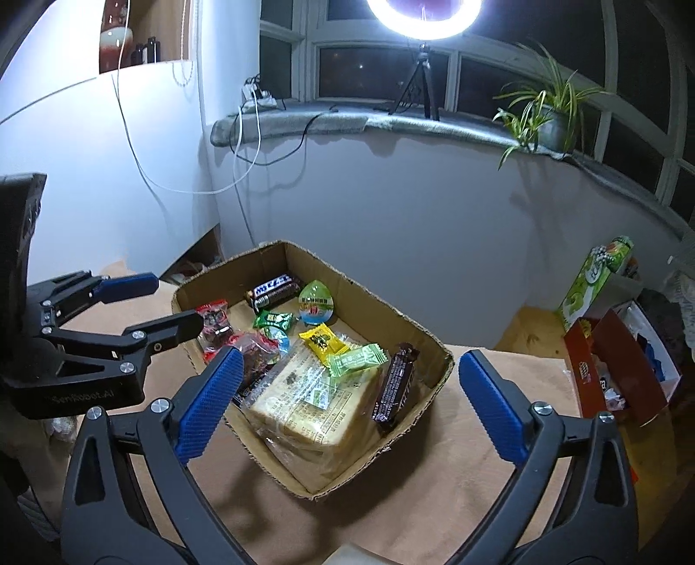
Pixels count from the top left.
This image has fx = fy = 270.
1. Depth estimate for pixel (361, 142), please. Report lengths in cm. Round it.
54 cm
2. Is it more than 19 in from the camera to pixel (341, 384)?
nope
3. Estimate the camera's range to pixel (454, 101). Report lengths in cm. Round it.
100 cm
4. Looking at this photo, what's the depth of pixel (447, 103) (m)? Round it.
1.02 m
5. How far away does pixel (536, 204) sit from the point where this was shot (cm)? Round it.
50 cm
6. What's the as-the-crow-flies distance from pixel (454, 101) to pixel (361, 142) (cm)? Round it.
84 cm
